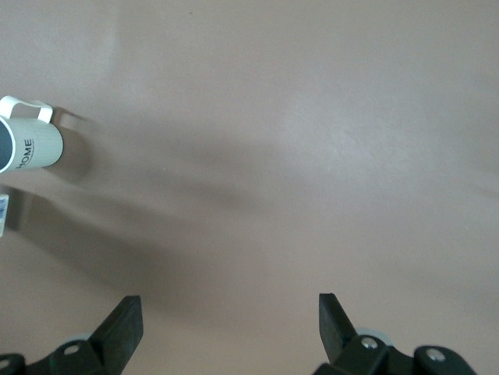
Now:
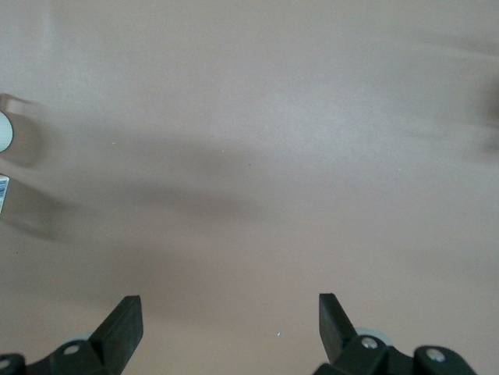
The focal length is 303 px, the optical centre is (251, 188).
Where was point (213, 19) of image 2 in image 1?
[283, 51]
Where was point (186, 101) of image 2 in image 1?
[245, 132]
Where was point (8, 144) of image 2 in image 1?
[58, 157]
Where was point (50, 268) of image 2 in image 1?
[83, 286]
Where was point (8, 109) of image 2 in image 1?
[61, 123]
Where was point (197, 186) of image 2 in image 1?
[245, 220]
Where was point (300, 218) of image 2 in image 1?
[350, 265]
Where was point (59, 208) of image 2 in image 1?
[100, 227]
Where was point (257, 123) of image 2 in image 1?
[317, 163]
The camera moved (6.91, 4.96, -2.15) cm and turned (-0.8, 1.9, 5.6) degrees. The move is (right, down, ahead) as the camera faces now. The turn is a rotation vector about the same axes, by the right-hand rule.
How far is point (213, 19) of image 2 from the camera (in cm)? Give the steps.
Match in image 1: (283, 51)
Lens distortion: small
With the camera's turn undone = (283, 51) rotated by (0.8, -1.9, -5.6) degrees = (259, 44)
Parallax in x = 259 − 213 = 46 px
Pixels from centre = 259 − 251 = 8 px
Depth = (focal length × move right − pixels from centre × move ahead) / parallax = (303 × 6.91 − 8 × (-2.15)) / 46 = (2093.73 − (-17.2)) / 46 = 2110.93 / 46 = 45.9 cm
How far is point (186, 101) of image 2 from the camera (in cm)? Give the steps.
Match in image 1: (245, 132)
Lens distortion: small
With the camera's turn undone = (245, 132) rotated by (0.8, -1.9, -5.6) degrees = (229, 129)
Parallax in x = 229 − 186 = 43 px
Pixels from centre = 229 − 251 = -22 px
Depth = (focal length × move right − pixels from centre × move ahead) / parallax = (303 × 6.91 − (-22) × (-2.15)) / 43 = (2093.73 − 47.3) / 43 = 2046.43 / 43 = 47.6 cm
